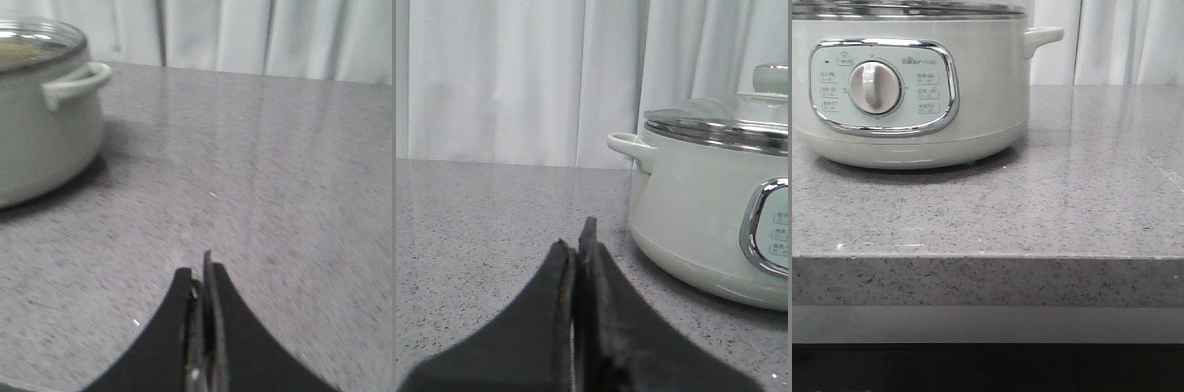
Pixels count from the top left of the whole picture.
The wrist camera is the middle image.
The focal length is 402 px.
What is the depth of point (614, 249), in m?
0.426
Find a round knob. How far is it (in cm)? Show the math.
Position in the image: (779, 79)
Endpoints: (778, 93), (780, 64)
Apparent size = sqrt((780 - 778)**2 + (93 - 64)**2) = 29 px
Actual size ~ 2.6 cm
Depth = focal length * actual size / apparent size = 402 * 2.6 / 29 = 36.0 cm
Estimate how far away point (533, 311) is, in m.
0.078
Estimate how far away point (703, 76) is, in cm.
76.6
